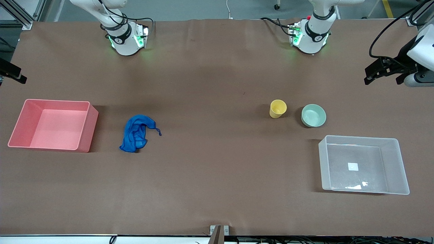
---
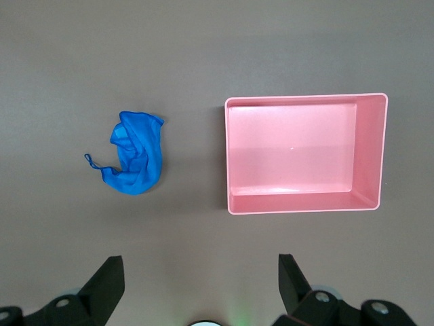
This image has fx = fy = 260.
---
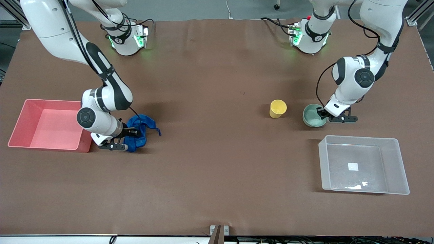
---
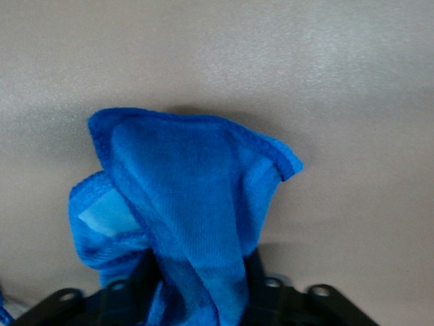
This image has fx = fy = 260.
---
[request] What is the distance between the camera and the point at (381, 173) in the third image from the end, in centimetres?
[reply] About 53.8 centimeters
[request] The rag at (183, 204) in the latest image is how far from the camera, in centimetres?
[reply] About 11.6 centimeters
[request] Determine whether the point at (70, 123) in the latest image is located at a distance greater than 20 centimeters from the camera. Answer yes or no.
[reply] No
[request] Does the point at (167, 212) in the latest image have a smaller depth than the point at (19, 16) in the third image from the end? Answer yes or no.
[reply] Yes
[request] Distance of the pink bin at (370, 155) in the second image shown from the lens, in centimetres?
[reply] About 56.9 centimeters
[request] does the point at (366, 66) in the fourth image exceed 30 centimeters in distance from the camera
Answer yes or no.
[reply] No
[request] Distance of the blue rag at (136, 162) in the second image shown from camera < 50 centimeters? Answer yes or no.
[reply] No
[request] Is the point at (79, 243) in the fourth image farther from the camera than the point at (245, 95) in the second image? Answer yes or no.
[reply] No
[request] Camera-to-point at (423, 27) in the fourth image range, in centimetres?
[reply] About 11.6 centimeters
